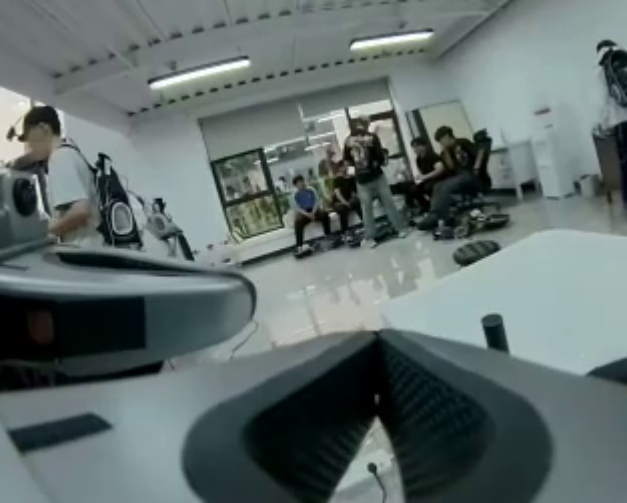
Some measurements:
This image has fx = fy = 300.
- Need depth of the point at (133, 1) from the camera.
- Looking through the camera, the point at (133, 1) is about 188.2 cm away.
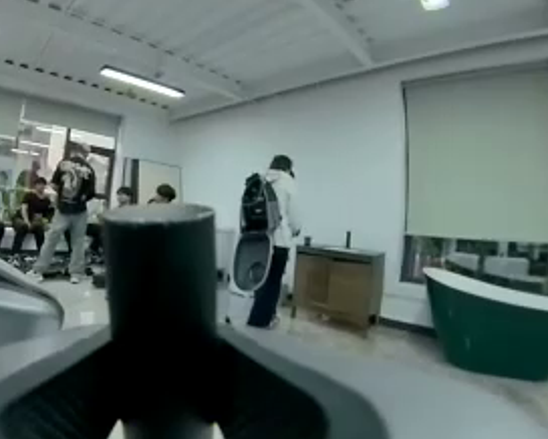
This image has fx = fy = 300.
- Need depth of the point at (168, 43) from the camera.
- Looking through the camera, the point at (168, 43) is about 291.4 cm away.
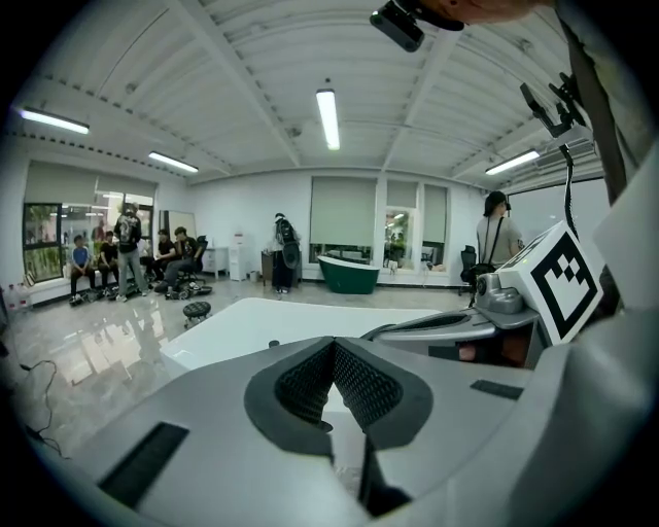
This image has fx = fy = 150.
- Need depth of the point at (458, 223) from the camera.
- Looking through the camera, the point at (458, 223) is about 321.2 cm away.
